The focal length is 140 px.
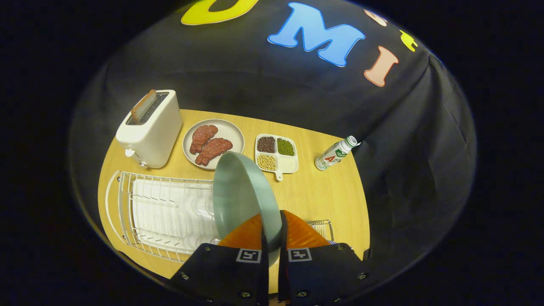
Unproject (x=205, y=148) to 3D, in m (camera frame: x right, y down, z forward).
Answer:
(-0.222, -0.038, 0.398)

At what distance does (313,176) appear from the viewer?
514 millimetres

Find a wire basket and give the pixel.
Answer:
(323, 228)

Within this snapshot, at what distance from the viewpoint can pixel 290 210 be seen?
1.334ft

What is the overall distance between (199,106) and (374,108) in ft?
3.169

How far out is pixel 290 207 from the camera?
0.412 m

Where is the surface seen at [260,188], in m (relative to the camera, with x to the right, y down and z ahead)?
(-0.013, 0.030, 0.117)

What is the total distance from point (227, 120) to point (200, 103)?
0.718ft

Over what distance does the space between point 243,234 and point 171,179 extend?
35.4 centimetres

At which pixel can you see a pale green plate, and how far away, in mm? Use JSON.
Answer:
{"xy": [240, 195], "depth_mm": 225}

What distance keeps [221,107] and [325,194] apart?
0.622 metres

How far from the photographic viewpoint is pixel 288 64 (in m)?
0.423

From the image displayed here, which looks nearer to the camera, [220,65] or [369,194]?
[220,65]

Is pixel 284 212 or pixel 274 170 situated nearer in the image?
pixel 284 212

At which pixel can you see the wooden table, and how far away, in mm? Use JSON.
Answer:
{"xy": [323, 191], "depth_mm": 490}

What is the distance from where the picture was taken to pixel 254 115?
2.168 ft

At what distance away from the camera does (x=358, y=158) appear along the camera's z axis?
3.053 feet

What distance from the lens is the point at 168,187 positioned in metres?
0.298

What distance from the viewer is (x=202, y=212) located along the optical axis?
0.306 meters

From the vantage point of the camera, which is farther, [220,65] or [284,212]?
[220,65]

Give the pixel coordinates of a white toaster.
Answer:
[151, 127]

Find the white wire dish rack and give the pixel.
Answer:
(163,210)
